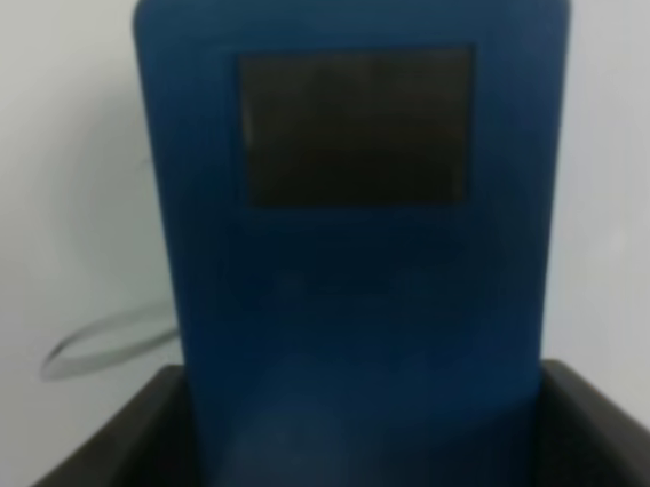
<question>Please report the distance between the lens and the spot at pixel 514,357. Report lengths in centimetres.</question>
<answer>9.7</answer>
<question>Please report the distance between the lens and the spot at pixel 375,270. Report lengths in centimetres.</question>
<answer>9.3</answer>
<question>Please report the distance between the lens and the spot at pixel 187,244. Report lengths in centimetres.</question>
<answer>9.4</answer>
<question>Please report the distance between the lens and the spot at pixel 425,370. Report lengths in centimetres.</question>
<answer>9.8</answer>
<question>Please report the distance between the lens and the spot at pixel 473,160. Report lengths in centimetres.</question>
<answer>8.8</answer>
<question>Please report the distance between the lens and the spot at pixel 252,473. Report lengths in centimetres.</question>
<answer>10.6</answer>
